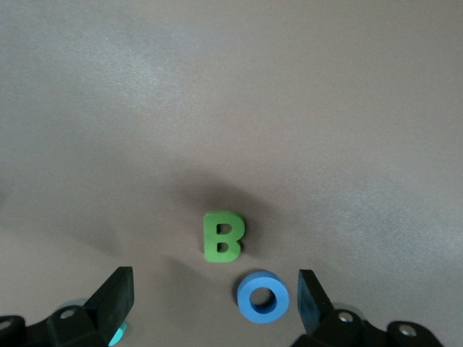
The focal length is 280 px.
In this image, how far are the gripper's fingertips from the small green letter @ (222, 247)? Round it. approx 0.02 m
